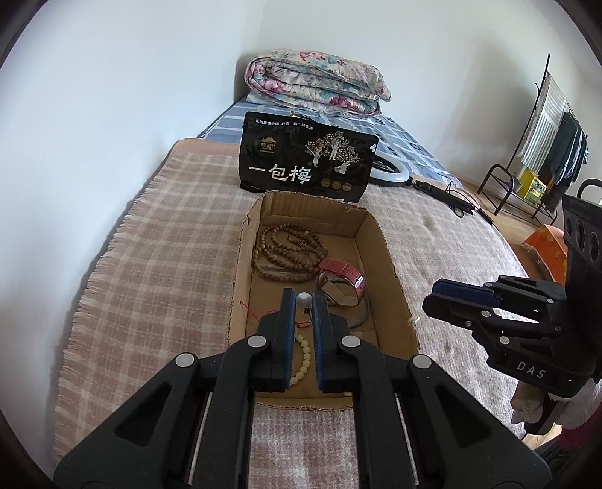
Q: please estimate depth for the checked bed blanket at (169, 245)
Report lengths in inches. A rough figure will do. Spell it out.
A: Eleven inches
Q: Find the depth of the cardboard box at (391, 271). Report lengths in inches. A rough figure will do. Spell it out.
A: Ten inches
Q: Please tell me the depth of the point at (277, 359) as seen from the camera. Report lengths in inches. A rough figure will do. Spell it out.
A: Three inches
Q: Quick one: the point at (447, 356) nearer the lens than the point at (342, 154)? Return a boolean.
A: True
Q: closer one? the point at (190, 365) / the point at (365, 127)
A: The point at (190, 365)
Q: What depth does the camera see the point at (289, 94) at in inches? A rough figure will do. Spell it out.
A: Thirty-nine inches
Q: Checking: how far is the point at (307, 419) from my camera right now in inches? A rough figure will do. Spell it out.
A: Seven inches
